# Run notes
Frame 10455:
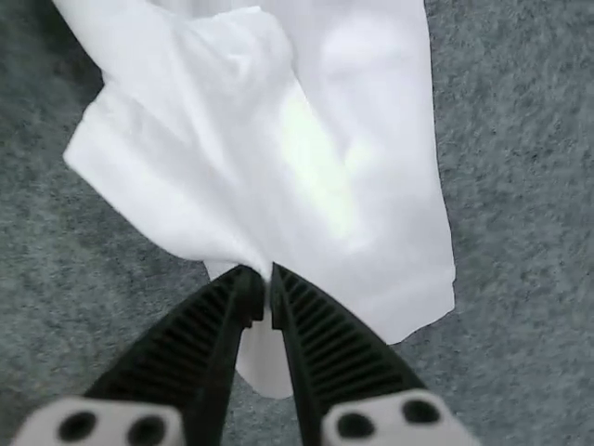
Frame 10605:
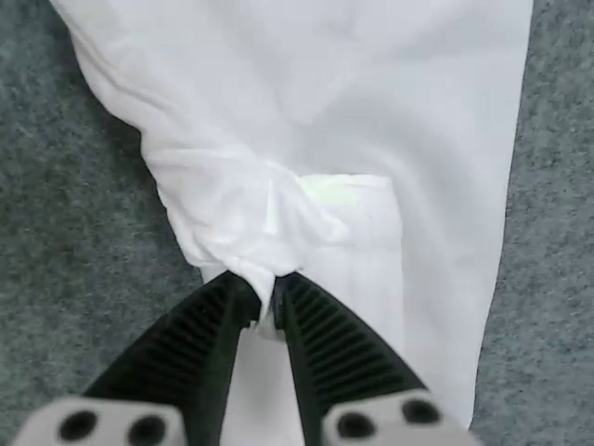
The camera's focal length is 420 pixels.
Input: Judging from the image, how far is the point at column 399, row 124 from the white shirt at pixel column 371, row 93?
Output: around 0.6 in
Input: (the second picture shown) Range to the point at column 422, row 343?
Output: around 7.0 in
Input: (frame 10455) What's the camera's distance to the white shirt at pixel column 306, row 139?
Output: around 6.6 in
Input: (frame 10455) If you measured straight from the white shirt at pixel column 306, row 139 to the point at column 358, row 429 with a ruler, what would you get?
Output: around 4.6 in
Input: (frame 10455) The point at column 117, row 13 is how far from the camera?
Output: around 5.3 in
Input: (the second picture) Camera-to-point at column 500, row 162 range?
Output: around 6.0 in
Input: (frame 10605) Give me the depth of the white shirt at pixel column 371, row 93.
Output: around 5.4 in
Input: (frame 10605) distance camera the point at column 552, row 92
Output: around 5.8 in
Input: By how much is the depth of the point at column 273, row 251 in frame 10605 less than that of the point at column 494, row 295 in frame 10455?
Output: 3.7 in
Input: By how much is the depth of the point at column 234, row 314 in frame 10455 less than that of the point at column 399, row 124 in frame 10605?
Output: 1.2 in
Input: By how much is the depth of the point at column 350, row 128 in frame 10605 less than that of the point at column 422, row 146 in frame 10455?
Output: 1.6 in
